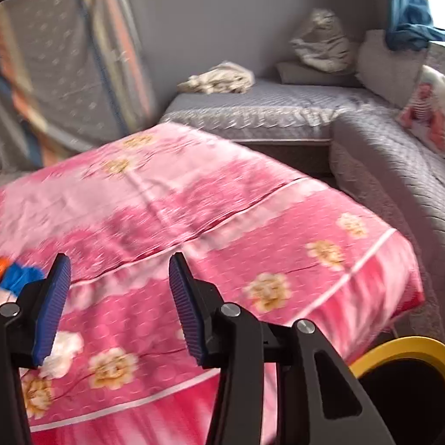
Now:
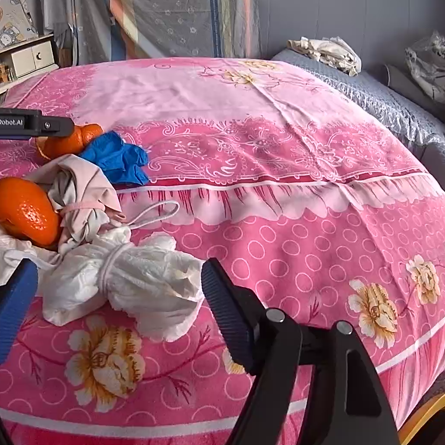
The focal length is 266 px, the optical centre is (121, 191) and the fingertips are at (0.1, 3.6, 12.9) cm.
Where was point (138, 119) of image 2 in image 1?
[38, 239]
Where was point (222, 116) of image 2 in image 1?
[96, 217]
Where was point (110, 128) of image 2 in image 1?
[19, 253]
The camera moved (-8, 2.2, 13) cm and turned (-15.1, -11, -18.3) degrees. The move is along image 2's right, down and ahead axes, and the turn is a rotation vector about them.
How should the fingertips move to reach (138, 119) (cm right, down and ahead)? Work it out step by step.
In image 1: (38, 239)
Lens distortion: too large to triangulate
Depth ≈ 33.1 cm
Right of the camera ≈ 2.2 cm
Down from the camera ≈ -9.2 cm
From the fingertips = (right, down, depth) − fingertips = (2.2, -9.2, 33.1) − (0.1, 3.6, 12.9) = (2.1, -12.8, 20.2) cm
Would the fingertips close on that exact spot? no
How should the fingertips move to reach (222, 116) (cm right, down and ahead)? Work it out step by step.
In image 1: (96, 217)
Lens distortion: too large to triangulate
Depth ≈ 31.9 cm
Right of the camera ≈ 13.2 cm
Down from the camera ≈ -9.7 cm
From the fingertips = (right, down, depth) − fingertips = (13.2, -9.7, 31.9) − (0.1, 3.6, 12.9) = (13.1, -13.3, 19.0) cm
Would the fingertips close on that exact spot? no
